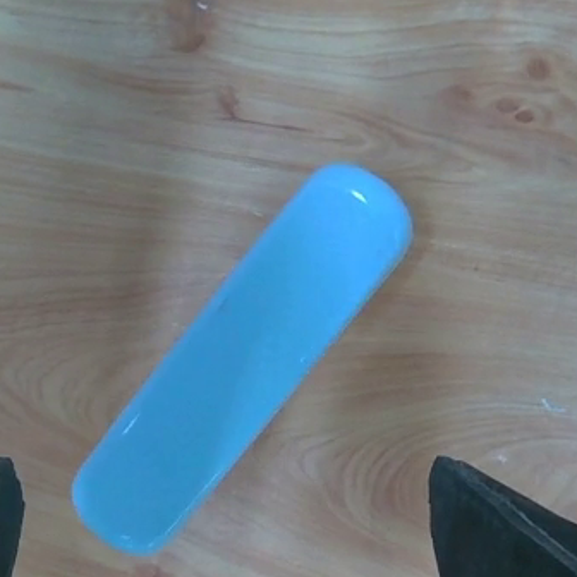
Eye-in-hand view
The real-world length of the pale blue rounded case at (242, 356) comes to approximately 10.3cm.
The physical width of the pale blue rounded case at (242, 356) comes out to 2.7cm.
